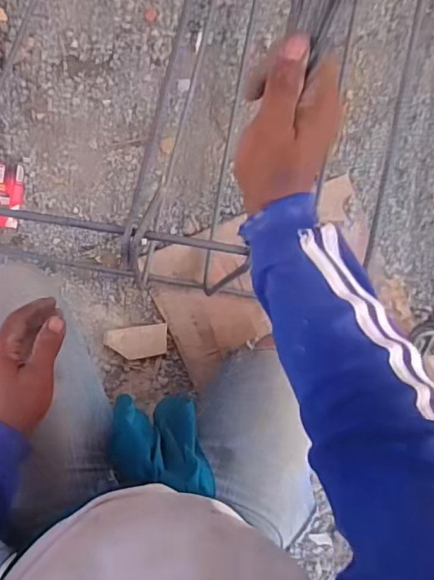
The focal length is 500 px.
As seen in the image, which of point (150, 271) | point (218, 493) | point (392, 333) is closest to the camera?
point (392, 333)

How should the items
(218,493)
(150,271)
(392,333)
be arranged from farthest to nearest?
(150,271), (218,493), (392,333)

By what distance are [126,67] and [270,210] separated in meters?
0.65

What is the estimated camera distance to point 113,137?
35.41 inches

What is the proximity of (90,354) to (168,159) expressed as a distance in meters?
0.37

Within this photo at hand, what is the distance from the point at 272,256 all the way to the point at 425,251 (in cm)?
66.1

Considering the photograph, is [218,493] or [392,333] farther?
[218,493]

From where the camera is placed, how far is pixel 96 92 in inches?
35.62

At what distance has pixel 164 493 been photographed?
452 mm

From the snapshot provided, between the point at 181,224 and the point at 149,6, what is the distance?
0.39 meters

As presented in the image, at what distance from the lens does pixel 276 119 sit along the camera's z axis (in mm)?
362

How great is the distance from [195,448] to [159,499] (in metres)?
0.17

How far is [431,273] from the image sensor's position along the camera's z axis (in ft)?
3.17

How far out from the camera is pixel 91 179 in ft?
2.90

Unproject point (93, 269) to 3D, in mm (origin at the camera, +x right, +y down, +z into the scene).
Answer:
(-223, -32, 862)

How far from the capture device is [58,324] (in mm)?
454

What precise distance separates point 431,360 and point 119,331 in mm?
549

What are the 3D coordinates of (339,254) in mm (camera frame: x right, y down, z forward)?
(84, -22, 389)

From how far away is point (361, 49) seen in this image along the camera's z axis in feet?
3.29

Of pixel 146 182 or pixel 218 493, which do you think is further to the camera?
pixel 146 182

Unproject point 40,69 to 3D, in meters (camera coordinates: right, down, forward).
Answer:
(-0.318, -0.380, 0.886)

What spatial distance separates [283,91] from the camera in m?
0.36
